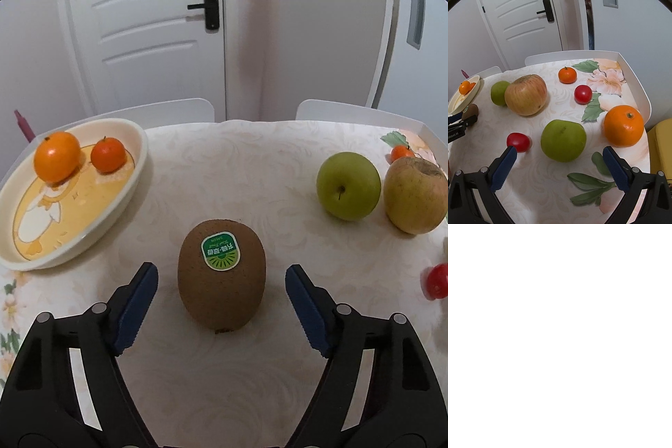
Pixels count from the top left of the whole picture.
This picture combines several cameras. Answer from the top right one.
farther from viewpoint the point at column 640, row 65 vs the point at column 478, row 130: The point at column 640, row 65
closer to camera (the tangerine at column 567, row 75 vs the red tomato at column 518, row 142): The red tomato
the point at column 537, row 168 distance from viewpoint: 5.0 inches
